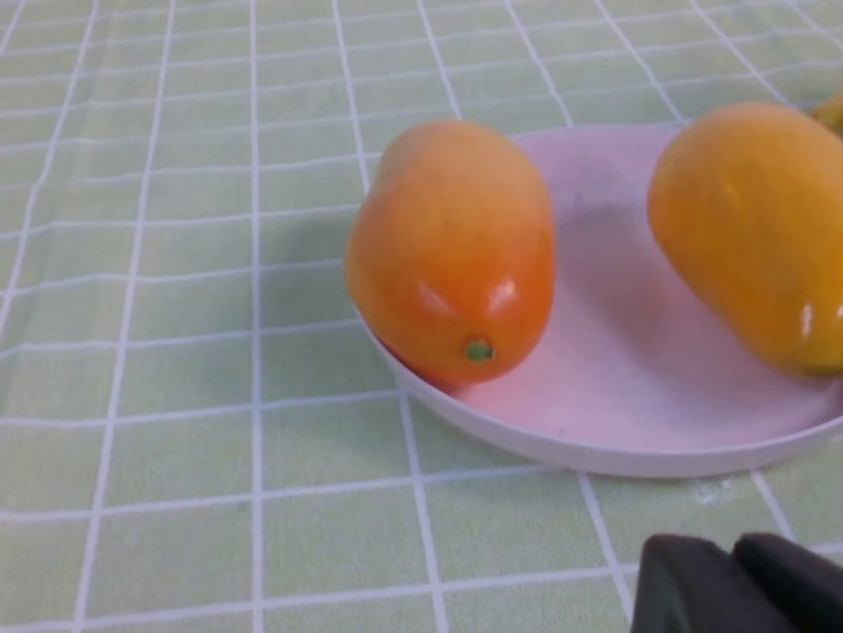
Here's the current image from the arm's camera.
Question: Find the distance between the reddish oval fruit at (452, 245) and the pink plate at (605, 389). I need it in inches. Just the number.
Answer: 2.9

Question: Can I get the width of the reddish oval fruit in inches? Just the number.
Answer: 2.6

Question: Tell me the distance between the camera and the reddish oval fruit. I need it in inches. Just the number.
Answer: 11.1

